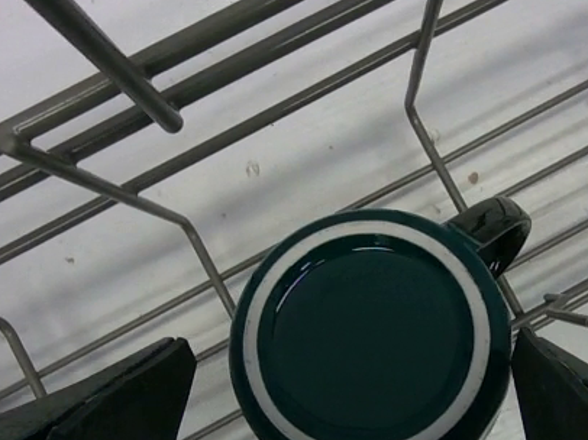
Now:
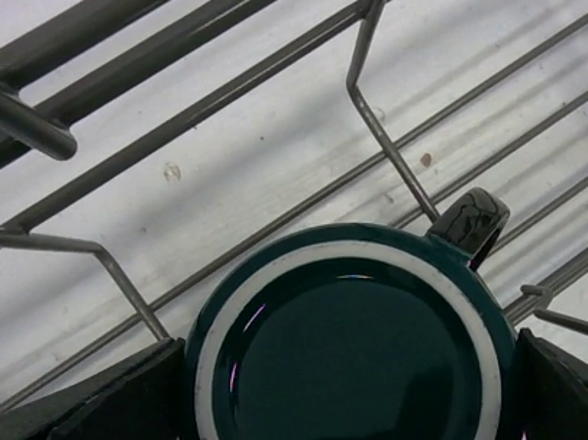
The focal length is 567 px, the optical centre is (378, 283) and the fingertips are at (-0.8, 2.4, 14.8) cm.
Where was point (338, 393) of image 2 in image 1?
[353, 341]
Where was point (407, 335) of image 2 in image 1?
[414, 300]
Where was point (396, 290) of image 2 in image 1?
[412, 263]
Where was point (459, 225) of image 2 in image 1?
[476, 218]
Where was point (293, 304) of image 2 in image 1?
[330, 268]
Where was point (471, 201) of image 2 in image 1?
[498, 207]
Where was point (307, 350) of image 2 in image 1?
[333, 304]
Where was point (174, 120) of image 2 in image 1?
[256, 118]
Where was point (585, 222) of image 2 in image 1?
out of view
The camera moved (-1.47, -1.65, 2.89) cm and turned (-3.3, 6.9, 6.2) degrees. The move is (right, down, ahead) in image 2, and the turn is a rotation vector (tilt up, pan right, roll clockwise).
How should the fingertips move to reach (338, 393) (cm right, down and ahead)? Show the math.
Match in image 1: (353, 341)
Lens distortion: small
With the camera's turn undone = (353, 341) rotated by (3.3, -6.9, -6.2) degrees = (289, 315)
Disparity in y = 315 - 393 = -78 px
Pixels from centre = 315 - 283 = 32 px
Depth = (focal length · move down - pixels from centre · move ahead) / disparity = (567 · (-1.65) - 32 · 2.89) / (-78) = (-935.55 - 92.48) / (-78) = -1028.03 / (-78) = 13.2 cm
Right of the camera = (x - centre x) · depth / focal length = (338 - 378) · 13.2 / 567 = -0.9 cm
Down from the camera = (y - centre y) · depth / focal length = (393 - 283) · 13.2 / 567 = 2.6 cm
Offset = (right, down, depth) - fingertips = (-0.9, 2.6, 13.2) - (-0.8, 2.4, 14.8) = (-0.1, 0.2, -1.6) cm
Between the fingers? maybe
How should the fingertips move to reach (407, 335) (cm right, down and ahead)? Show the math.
Match in image 1: (414, 300)
Lens distortion: small
With the camera's turn undone = (414, 300) rotated by (3.3, -6.9, -6.2) degrees = (346, 267)
Disparity in y = 267 - 335 = -68 px
Pixels from centre = 267 - 283 = -16 px
Depth = (focal length · move down - pixels from centre · move ahead) / disparity = (567 · (-1.65) - (-16) · 2.89) / (-68) = (-935.55 - (-46.24)) / (-68) = -889.31 / (-68) = 13.1 cm
Right of the camera = (x - centre x) · depth / focal length = (407 - 378) · 13.1 / 567 = 0.7 cm
Down from the camera = (y - centre y) · depth / focal length = (335 - 283) · 13.1 / 567 = 1.2 cm
Offset = (right, down, depth) - fingertips = (0.7, 1.2, 13.1) - (-0.8, 2.4, 14.8) = (1.5, -1.2, -1.7) cm
Between the fingers? no
